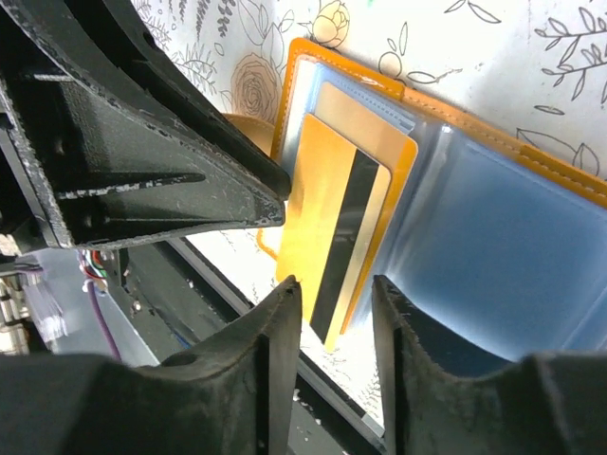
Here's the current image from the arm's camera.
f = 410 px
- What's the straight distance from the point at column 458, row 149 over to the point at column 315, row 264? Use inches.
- Just about 3.1 in.
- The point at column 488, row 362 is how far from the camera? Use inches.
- Roughly 2.7 in.
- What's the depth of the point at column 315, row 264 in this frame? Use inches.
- Around 6.9 in.
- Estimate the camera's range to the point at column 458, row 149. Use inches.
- 4.7 in or so.
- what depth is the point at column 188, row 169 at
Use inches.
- I'd say 6.0 in.
